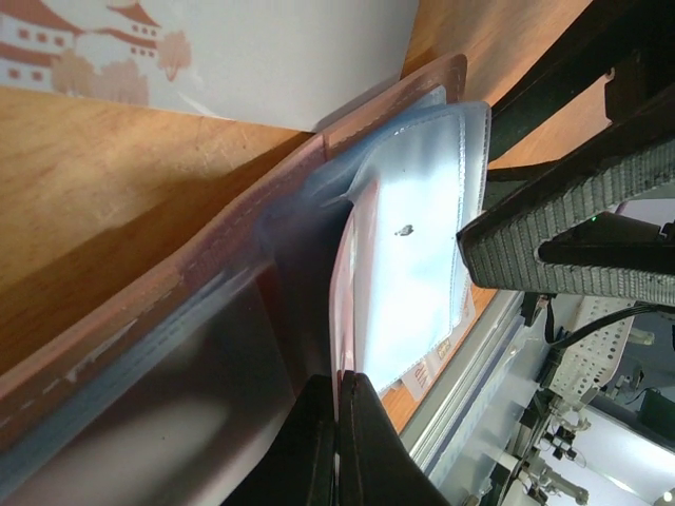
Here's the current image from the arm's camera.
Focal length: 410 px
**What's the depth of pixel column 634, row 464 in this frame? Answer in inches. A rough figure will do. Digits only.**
94

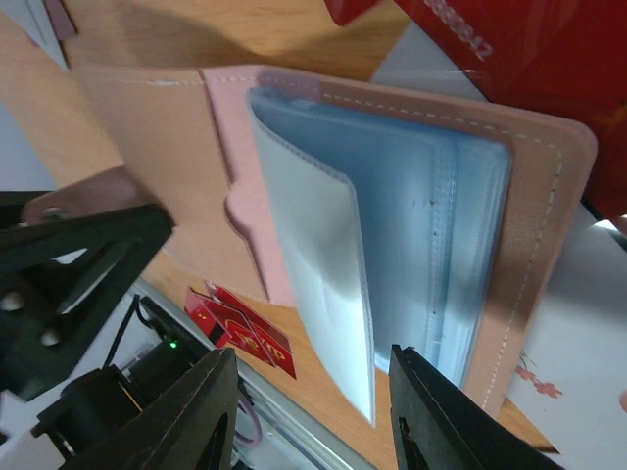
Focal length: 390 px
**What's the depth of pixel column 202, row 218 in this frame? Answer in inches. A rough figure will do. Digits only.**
6

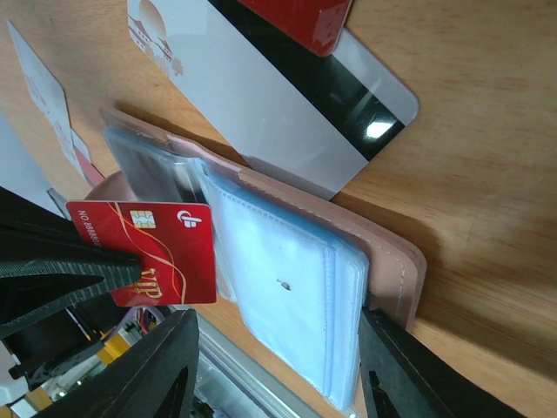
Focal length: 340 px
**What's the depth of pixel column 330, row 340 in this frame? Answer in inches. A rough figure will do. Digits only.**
4

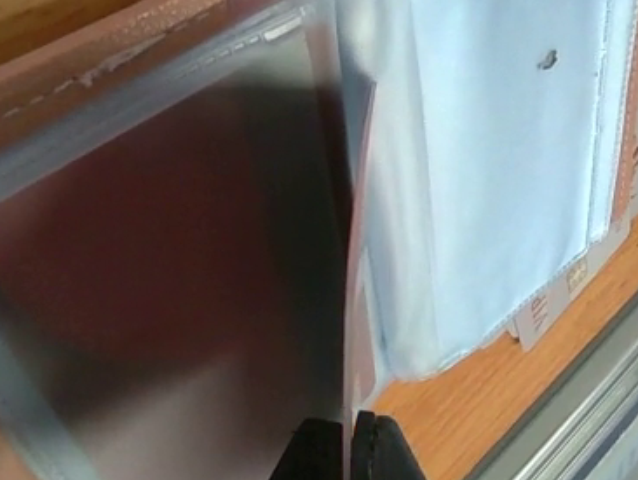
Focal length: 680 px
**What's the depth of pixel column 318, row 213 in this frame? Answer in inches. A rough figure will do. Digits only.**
4

